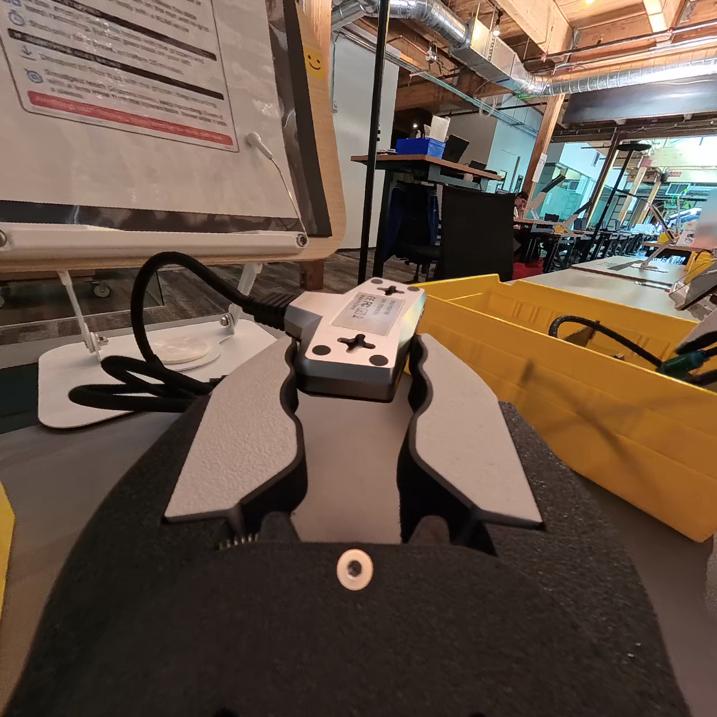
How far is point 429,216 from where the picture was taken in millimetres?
3019

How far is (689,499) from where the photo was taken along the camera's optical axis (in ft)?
0.635

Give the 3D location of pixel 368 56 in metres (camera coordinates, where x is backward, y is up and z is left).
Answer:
(-4.504, 4.526, -0.154)

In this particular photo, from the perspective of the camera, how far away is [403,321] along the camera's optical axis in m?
0.136

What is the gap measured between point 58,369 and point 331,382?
333 millimetres

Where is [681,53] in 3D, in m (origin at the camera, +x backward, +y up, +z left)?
(-3.772, 3.819, -4.053)

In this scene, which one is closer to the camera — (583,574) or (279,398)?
(583,574)

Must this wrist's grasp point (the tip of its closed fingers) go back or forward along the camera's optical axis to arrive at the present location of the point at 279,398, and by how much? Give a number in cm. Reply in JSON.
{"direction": "back", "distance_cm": 5.3}

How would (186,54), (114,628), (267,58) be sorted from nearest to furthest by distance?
(114,628), (186,54), (267,58)

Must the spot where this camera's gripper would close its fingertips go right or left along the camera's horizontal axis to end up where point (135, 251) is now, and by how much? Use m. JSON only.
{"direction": "left", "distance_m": 0.150}

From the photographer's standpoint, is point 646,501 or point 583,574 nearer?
point 583,574

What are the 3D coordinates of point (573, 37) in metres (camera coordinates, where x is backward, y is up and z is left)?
(-4.594, 4.908, -3.277)

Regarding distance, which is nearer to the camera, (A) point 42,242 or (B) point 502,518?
(B) point 502,518

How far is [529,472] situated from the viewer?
0.230 ft

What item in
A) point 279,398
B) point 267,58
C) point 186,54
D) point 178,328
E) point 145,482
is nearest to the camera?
point 145,482

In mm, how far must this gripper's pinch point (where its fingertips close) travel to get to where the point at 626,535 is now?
226

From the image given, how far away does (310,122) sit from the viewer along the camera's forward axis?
29.6 cm

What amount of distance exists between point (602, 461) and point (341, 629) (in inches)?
10.40

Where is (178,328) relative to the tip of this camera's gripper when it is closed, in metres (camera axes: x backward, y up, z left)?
(-0.254, 0.031, 0.237)

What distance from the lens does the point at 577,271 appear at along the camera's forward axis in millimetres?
1489

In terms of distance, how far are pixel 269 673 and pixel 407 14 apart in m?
4.899

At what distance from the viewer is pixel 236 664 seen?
0.131 ft

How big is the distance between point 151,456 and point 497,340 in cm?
25.4

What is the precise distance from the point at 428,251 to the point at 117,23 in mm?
2803

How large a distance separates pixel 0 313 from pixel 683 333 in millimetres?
3255

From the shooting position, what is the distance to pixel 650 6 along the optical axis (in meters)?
3.311

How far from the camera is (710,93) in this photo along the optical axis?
3968mm
